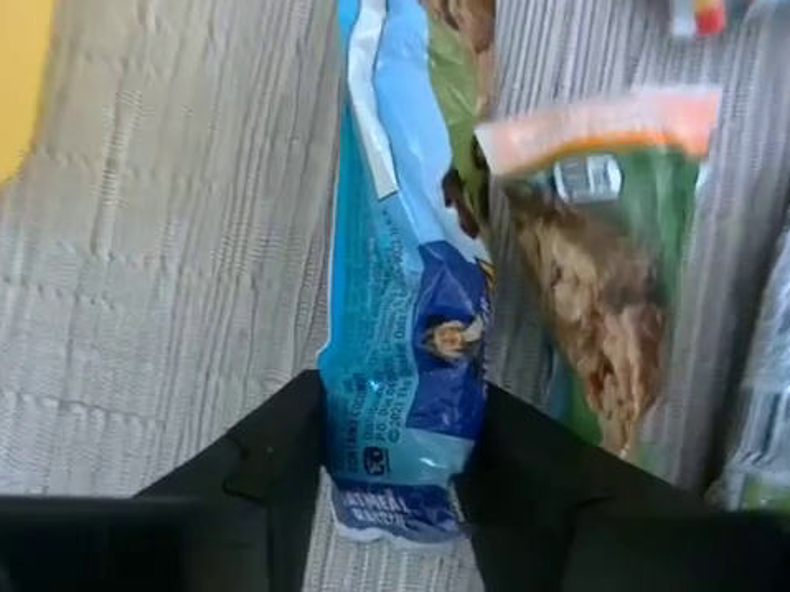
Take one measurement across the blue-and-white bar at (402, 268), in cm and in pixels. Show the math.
Real size ≈ 2.6 cm
Endpoints: (332, 266), (490, 272)
Size in the image = √((490 − 332)² + (272 − 266)²) = 158 px
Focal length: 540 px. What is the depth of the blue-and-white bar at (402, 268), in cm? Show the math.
Depth = focal length × real size / size in the image = 540 × 2.6 / 158 = 8.9 cm
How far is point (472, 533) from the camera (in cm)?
8.8
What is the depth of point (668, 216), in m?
0.099
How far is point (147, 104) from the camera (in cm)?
12.6
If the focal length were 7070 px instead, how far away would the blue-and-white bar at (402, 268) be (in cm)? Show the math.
Depth = focal length × real size / size in the image = 7070 × 2.6 / 158 = 116.3 cm
